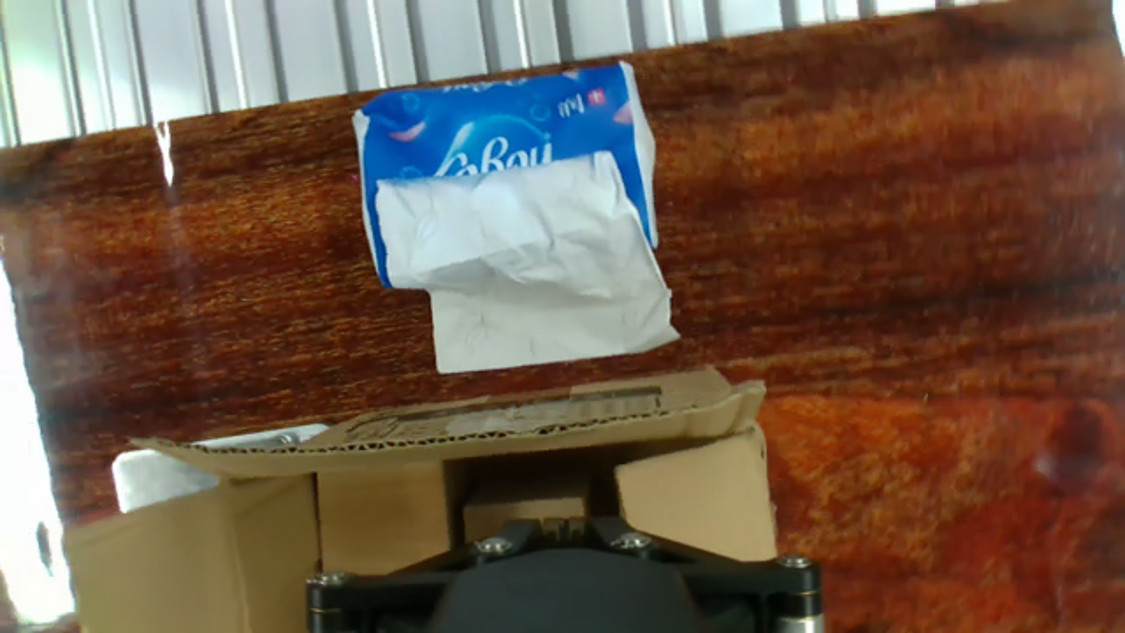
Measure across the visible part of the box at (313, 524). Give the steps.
Real size: about 24.7 cm
Edge pixels: (68, 555), (764, 468)
Apparent size = sqrt((764 - 68)^2 + (555 - 468)^2) = 701 px
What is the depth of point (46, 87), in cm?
45.6
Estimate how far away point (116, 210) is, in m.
0.456
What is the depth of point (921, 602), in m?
0.437
